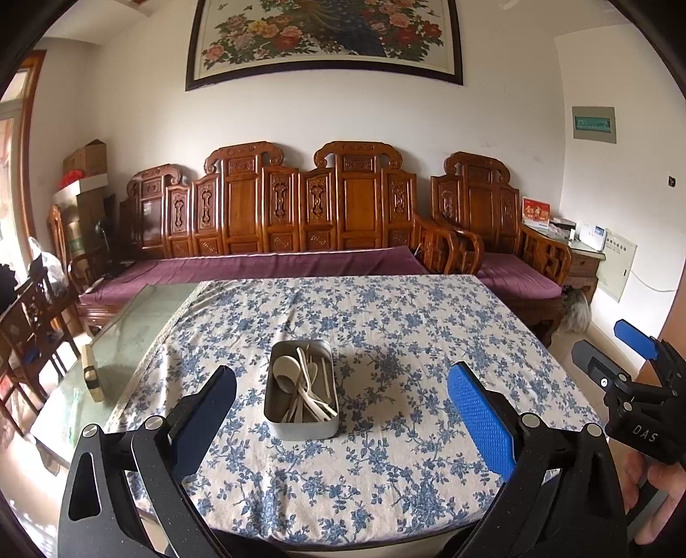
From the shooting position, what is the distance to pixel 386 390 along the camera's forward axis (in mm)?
493

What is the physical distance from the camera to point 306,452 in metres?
0.369

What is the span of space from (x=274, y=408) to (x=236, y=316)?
36.5 cm

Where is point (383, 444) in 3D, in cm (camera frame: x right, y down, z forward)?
(6.8, 25.3, 38.4)

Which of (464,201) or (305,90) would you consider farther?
(464,201)

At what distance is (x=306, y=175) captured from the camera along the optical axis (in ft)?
4.735

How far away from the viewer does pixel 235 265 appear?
4.449 feet

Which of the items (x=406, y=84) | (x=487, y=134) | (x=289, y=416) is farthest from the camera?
(x=487, y=134)

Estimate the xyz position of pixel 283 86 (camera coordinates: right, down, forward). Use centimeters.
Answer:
(-35.9, -125.6, 121.8)

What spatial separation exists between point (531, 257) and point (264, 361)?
1702 mm

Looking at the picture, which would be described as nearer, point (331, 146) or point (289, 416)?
point (289, 416)

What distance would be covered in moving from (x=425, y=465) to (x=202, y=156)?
1872 mm

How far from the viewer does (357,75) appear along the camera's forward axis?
47.58 inches

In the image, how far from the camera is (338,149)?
1390 millimetres

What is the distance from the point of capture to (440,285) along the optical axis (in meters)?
0.900

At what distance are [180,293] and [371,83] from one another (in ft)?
5.073

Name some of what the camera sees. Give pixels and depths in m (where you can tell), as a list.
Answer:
- armchair (506,241): 1.555 m
- blue-flowered tablecloth (386,326): 0.683 m
- grey metal tin (300,427): 0.368 m
- carved wooden bench (300,223): 1.506 m
- small block (92,378)
- wide spoon (286,370): 0.495 m

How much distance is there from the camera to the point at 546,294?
3.507 feet
